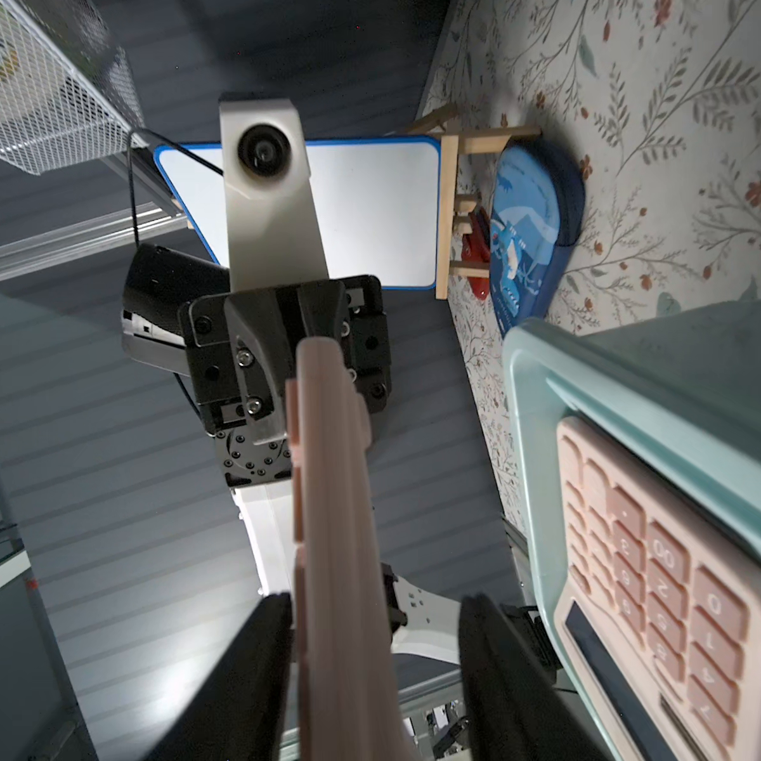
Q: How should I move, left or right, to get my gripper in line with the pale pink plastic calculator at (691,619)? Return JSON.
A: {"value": "right"}
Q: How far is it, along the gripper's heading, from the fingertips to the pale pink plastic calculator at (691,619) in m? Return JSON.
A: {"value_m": 0.040}
